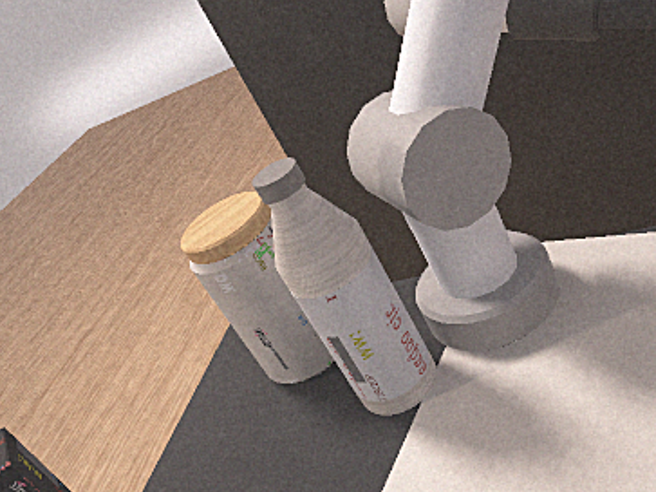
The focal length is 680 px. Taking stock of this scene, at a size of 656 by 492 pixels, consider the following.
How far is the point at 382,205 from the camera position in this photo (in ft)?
2.938

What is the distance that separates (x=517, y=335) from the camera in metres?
0.474

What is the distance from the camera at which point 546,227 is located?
0.851m

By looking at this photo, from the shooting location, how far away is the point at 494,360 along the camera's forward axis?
47.6 centimetres

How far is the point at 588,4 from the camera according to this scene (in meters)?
0.553

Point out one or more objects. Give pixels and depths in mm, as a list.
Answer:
- jar (253, 288): 504 mm
- bottle (346, 293): 427 mm

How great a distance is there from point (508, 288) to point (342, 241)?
0.436ft

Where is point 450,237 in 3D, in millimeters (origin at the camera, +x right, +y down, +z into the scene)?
(82, -5, 458)

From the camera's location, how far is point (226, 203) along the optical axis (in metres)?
0.539

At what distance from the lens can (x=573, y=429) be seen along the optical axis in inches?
15.84

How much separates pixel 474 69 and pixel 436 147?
5.5 centimetres

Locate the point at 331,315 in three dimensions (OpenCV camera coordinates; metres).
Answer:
(0.002, 0.044, 0.435)

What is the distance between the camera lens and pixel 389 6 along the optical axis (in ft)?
2.172
